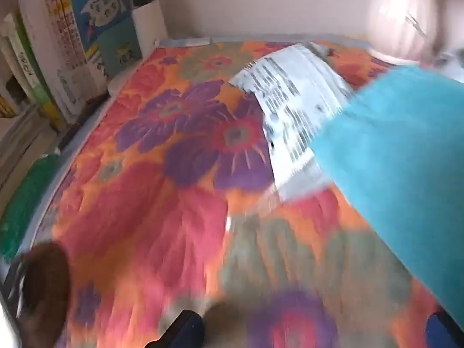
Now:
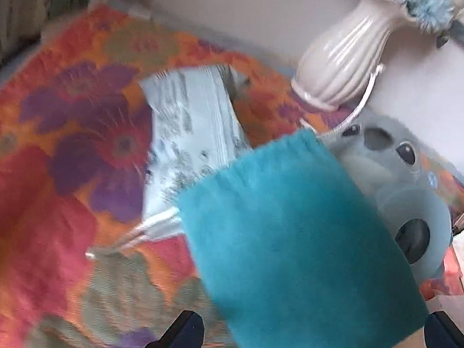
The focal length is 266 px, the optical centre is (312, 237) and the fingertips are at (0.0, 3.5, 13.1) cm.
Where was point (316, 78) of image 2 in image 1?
[389, 39]
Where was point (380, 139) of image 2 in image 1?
out of view
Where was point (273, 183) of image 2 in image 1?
[399, 102]
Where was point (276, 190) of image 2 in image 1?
[405, 106]
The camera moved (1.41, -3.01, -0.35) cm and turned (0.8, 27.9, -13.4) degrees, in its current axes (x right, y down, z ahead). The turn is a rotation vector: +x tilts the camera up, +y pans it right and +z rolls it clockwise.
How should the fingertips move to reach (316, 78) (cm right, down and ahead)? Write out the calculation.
Same point in image 1: (389, 39)
Lens distortion: too large to triangulate
Estimated depth: about 26.9 cm
Right of the camera: about 0.5 cm
Down from the camera: about -18.4 cm
From the fingertips = (right, down, depth) - fingertips = (0.5, -18.4, 26.9) - (0.0, 3.5, 13.1) = (0.5, -21.9, 13.8) cm
Between the fingers? no
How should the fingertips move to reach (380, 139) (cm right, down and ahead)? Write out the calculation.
Same point in image 1: out of view, so can't triangulate
Estimated depth: about 17.2 cm
Right of the camera: about 4.8 cm
Down from the camera: about -6.8 cm
From the fingertips = (right, down, depth) - fingertips = (4.8, -6.8, 17.2) - (0.0, 3.5, 13.1) = (4.8, -10.3, 4.1) cm
Between the fingers? no
